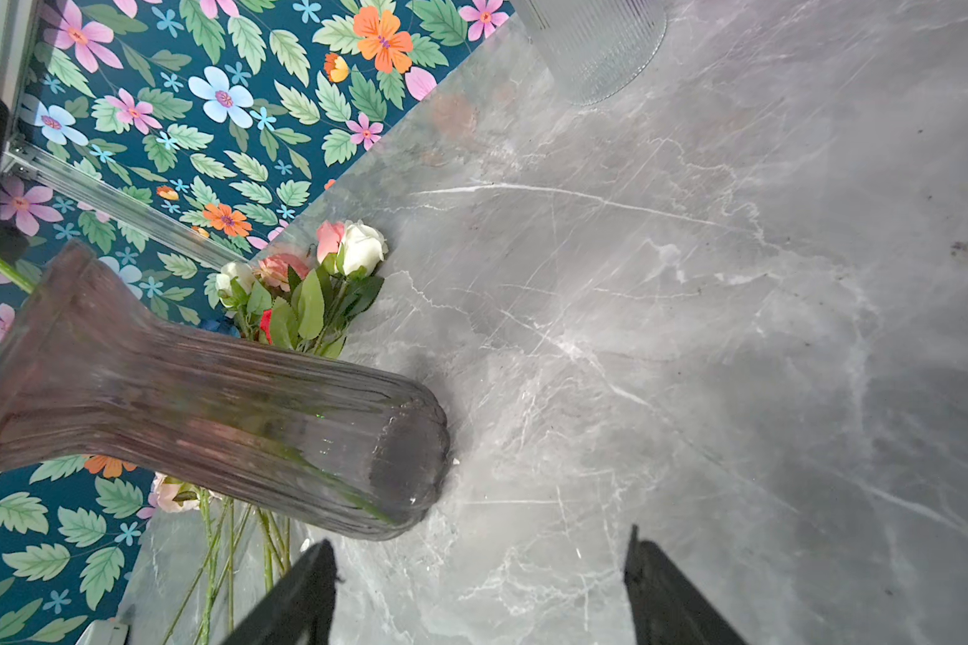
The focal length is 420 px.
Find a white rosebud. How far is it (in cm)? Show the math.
Pixel: (365, 248)
Endpoints: (340, 249), (387, 247)
Size in the image = sqrt((387 - 340)**2 + (249 - 247)**2) = 47 px
Real size ~ 4.8 cm
Distance = focal length * real size / size in the image = 420 * 4.8 / 47 = 42.9 cm
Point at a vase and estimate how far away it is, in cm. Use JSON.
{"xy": [307, 435], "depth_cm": 22.8}
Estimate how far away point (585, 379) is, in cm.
23.6
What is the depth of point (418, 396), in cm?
28.2
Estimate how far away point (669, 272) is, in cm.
22.8
